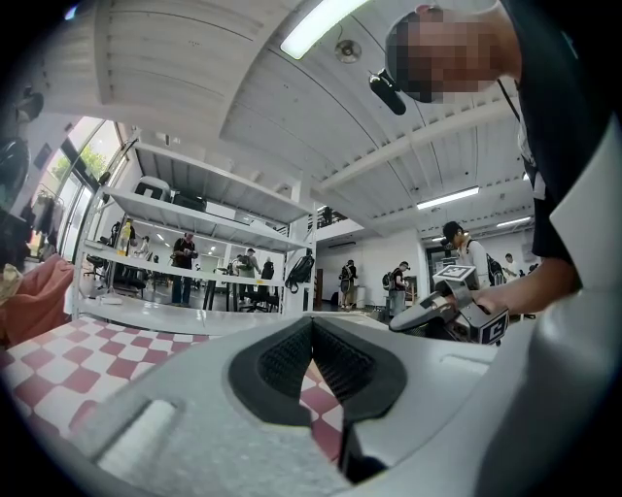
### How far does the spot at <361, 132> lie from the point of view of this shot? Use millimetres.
1437 millimetres

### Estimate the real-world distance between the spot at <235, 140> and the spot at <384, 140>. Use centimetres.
185.4 centimetres

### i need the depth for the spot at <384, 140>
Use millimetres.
1474 millimetres

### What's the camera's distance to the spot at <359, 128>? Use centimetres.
138.5 centimetres

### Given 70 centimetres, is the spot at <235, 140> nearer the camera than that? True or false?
false

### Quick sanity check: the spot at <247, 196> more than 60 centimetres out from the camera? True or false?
true

